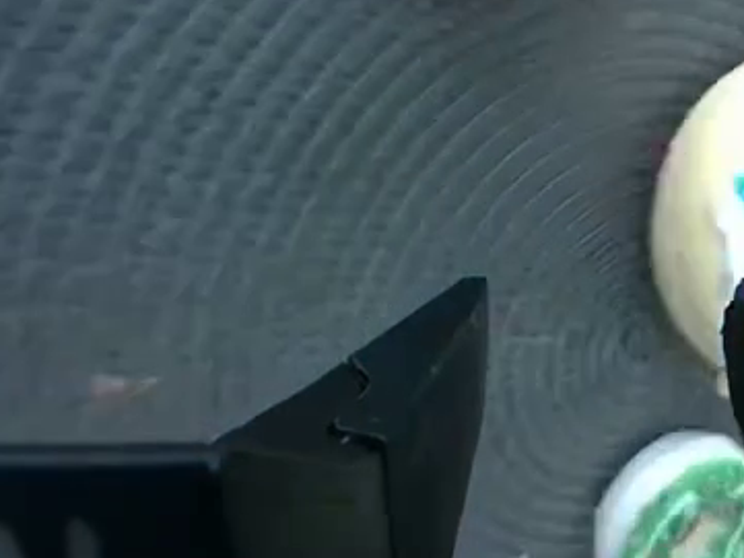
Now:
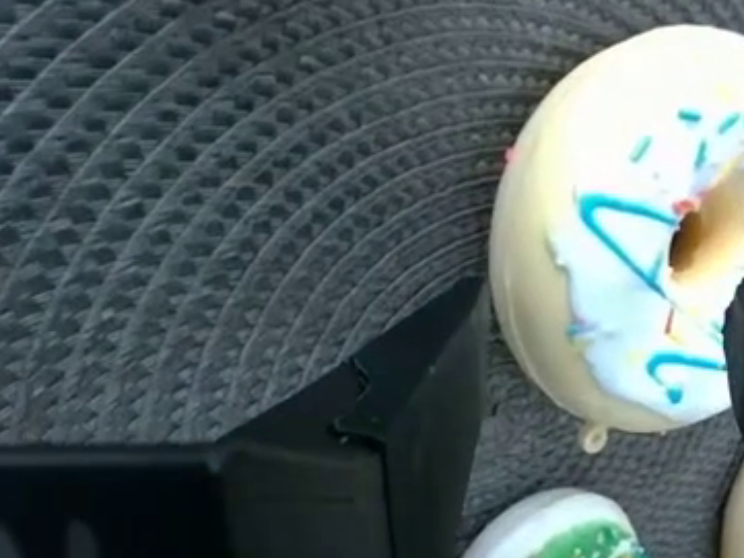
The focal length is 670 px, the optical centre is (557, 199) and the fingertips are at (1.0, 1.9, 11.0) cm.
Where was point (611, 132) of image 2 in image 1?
out of view
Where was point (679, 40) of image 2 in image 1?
out of view
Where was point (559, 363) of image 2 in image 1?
[710, 312]
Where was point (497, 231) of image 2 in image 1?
[659, 206]
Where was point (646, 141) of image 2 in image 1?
out of view
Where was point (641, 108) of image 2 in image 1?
out of view
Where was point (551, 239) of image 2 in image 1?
[710, 212]
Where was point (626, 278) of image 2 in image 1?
out of view
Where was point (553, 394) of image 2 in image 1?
[700, 344]
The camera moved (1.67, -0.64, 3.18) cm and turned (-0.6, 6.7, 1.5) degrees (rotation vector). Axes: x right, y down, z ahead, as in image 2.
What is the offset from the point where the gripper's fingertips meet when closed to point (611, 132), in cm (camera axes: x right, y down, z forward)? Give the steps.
Match in image 1: out of view, so can't triangulate
Depth by eye ≈ 11.5 cm
Right of the camera = (x - centre x) * depth / focal length = (611 - 557) * 11.5 / 670 = 0.9 cm
Down from the camera = (y - centre y) * depth / focal length = (132 - 199) * 11.5 / 670 = -1.1 cm
Offset = (right, down, depth) - fingertips = (0.9, -1.1, 11.5) - (1.0, 1.9, 11.0) = (-0.1, -3.0, 0.5) cm
Between the fingers? no
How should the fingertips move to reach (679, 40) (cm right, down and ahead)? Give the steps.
Match in image 1: out of view, so can't triangulate
Depth by eye ≈ 12.7 cm
Right of the camera = (x - centre x) * depth / focal length = (679 - 557) * 12.7 / 670 = 2.3 cm
Down from the camera = (y - centre y) * depth / focal length = (40 - 199) * 12.7 / 670 = -3.0 cm
Offset = (right, down, depth) - fingertips = (2.3, -3.0, 12.7) - (1.0, 1.9, 11.0) = (1.3, -4.9, 1.7) cm
Between the fingers? no
